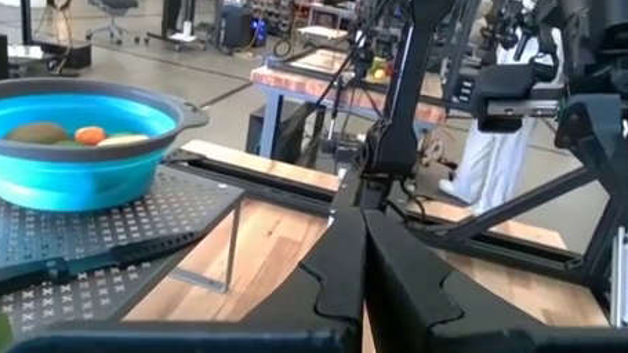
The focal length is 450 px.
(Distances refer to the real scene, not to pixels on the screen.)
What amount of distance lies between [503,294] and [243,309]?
1.225 ft

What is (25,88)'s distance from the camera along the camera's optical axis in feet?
1.509

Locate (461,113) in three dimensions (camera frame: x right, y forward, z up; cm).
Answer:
(58.9, 176.7, 25.2)

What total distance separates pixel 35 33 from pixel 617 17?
15.330 feet

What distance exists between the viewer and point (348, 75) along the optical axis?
178.7cm

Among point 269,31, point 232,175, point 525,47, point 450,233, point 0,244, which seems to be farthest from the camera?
point 269,31

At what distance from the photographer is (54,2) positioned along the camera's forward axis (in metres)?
4.167

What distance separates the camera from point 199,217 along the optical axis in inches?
17.24

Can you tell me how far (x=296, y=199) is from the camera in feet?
2.552

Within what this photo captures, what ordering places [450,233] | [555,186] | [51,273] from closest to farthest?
1. [51,273]
2. [555,186]
3. [450,233]

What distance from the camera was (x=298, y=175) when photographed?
2.890 feet

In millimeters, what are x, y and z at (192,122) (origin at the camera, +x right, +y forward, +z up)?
(-121, 443, 54)

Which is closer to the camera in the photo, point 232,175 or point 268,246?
point 268,246

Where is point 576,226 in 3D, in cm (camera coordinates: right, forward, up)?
(165.3, 279.3, -31.7)

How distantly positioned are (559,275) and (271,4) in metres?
4.618

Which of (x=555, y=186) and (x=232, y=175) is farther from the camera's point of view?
(x=232, y=175)

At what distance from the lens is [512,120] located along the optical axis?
1.126 feet

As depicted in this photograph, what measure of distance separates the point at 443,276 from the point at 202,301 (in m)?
0.502

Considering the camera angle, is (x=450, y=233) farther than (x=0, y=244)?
Yes

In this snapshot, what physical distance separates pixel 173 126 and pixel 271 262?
25.5cm

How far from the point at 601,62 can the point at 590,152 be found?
61 millimetres

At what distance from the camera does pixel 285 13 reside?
15.656ft

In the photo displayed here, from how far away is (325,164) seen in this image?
2.637 m
